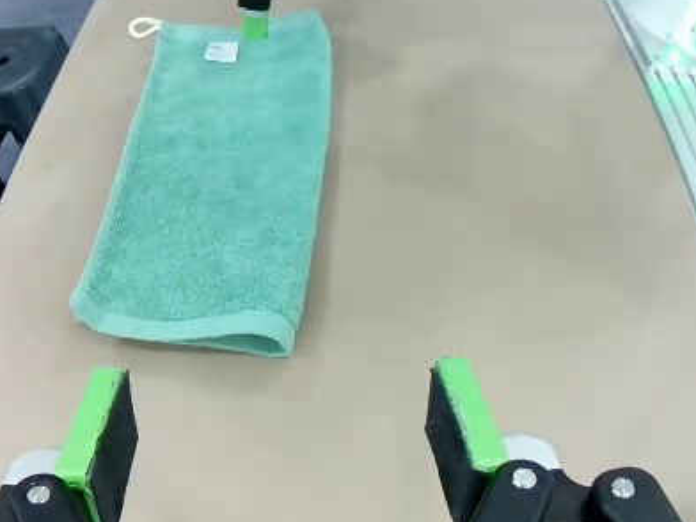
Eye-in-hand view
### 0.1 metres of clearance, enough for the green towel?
no

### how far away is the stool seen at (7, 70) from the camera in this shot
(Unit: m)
around 1.42 metres

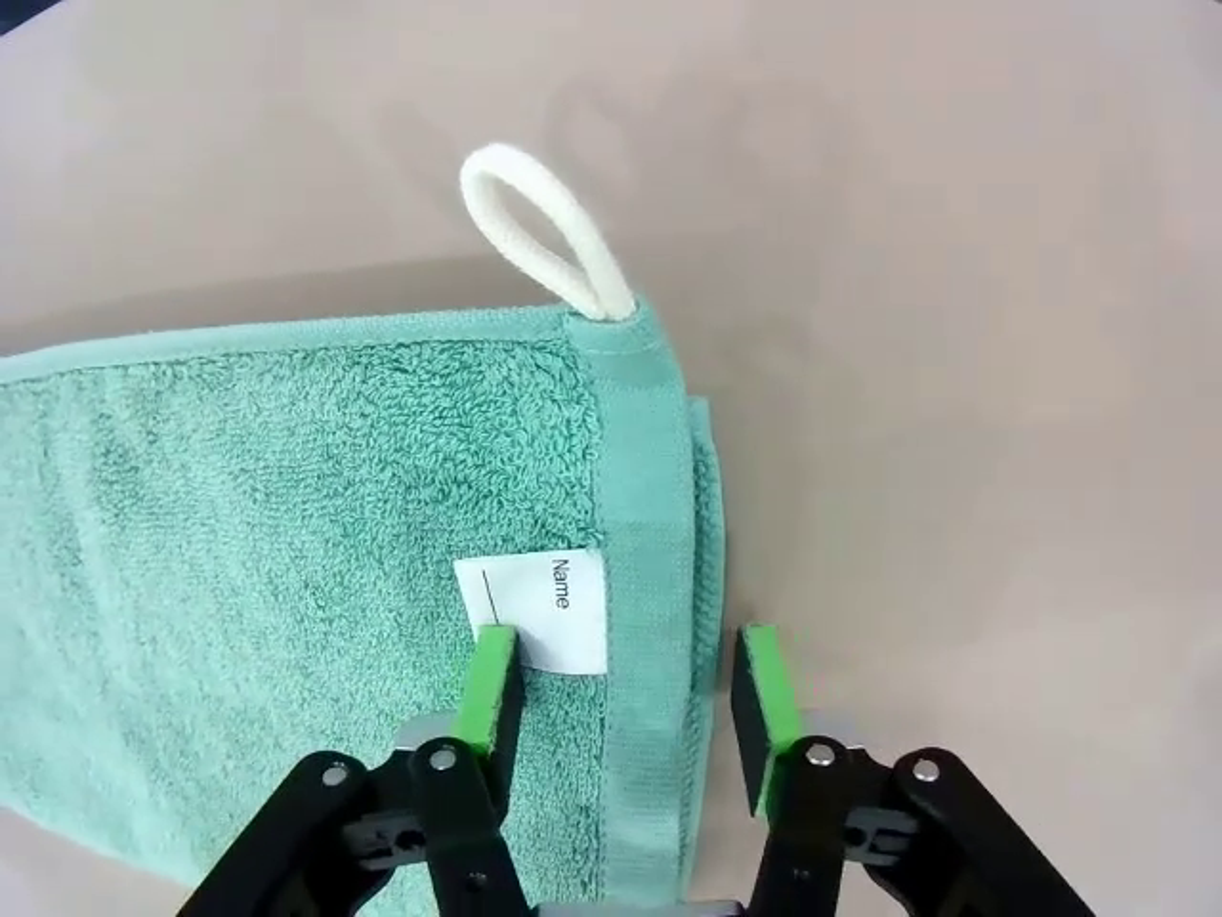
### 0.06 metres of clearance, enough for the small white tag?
yes

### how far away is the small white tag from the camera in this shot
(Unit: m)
around 0.14 metres

